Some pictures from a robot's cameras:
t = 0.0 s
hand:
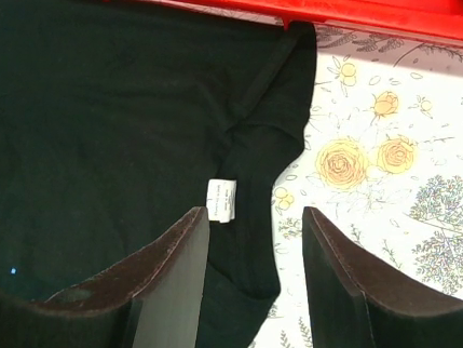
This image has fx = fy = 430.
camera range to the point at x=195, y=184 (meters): 0.334
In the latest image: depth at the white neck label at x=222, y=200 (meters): 0.320
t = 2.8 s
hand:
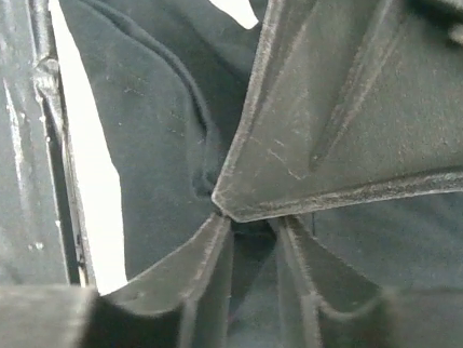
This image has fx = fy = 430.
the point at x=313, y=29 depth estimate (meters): 0.094
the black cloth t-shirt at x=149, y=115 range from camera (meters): 0.204
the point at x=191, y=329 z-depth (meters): 0.066
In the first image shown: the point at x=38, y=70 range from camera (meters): 0.352
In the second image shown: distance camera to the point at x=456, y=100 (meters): 0.081
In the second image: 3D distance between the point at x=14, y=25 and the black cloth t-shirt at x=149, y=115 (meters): 0.087
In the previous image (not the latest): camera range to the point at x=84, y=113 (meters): 0.347
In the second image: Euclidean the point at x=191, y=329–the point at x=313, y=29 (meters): 0.068
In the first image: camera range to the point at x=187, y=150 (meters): 0.333
